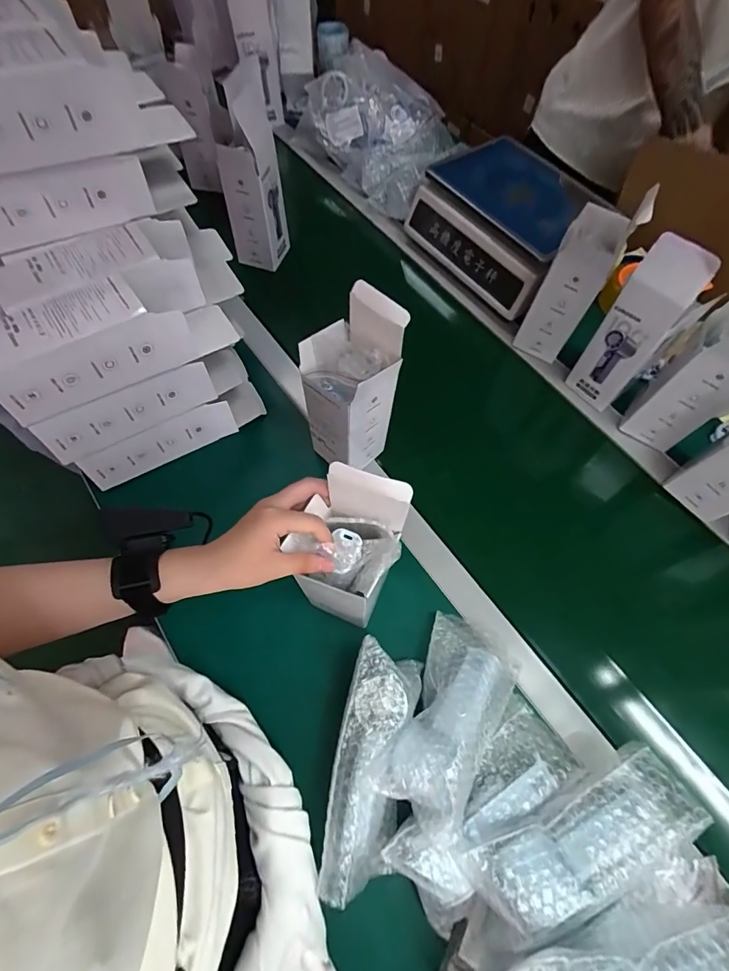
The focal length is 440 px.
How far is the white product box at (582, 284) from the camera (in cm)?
62.6
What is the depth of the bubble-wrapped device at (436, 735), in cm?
44.1
